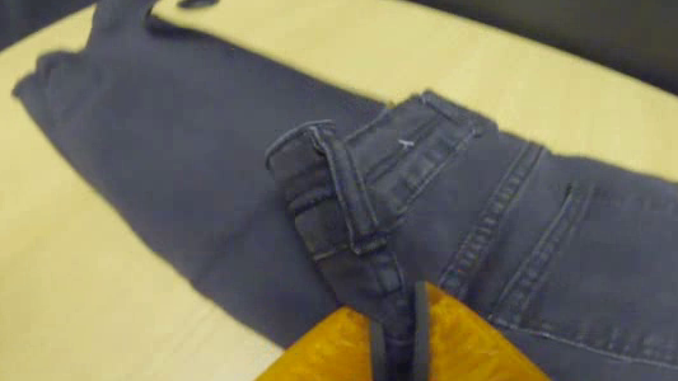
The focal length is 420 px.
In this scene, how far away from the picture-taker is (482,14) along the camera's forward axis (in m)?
0.403

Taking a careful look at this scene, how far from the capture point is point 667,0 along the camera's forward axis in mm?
260

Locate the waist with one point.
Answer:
(333, 194)

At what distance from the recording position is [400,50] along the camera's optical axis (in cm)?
36.3

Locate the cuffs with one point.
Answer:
(116, 24)

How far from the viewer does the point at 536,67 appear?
34.6 cm

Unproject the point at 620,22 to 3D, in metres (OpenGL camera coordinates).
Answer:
(0.282, 0.186, -0.310)

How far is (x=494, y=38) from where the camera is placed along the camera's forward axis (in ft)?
1.250

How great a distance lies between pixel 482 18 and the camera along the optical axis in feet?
1.333

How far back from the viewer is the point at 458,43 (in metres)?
0.372

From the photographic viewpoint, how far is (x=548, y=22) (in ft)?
1.184
